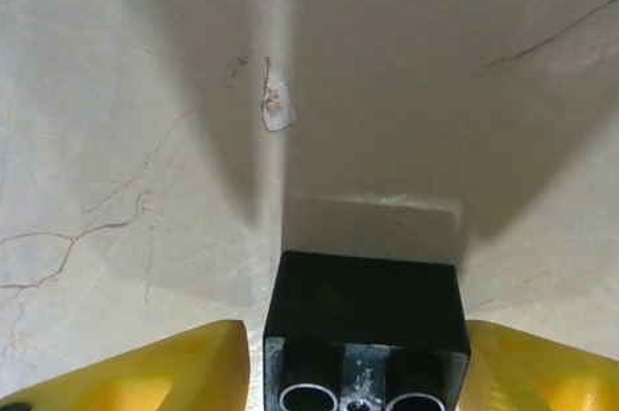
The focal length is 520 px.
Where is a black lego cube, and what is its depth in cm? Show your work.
Pixel: (367, 348)
Endpoints: (264, 359), (467, 359)
Span in the image = 467 - 264 = 203 px
Physical span: about 3.1 cm
Distance from the camera = focal length * physical span / span in the image = 520 * 3.1 / 203 = 7.9 cm
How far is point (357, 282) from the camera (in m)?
0.088
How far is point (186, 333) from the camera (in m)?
0.082
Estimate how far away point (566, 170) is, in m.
0.083
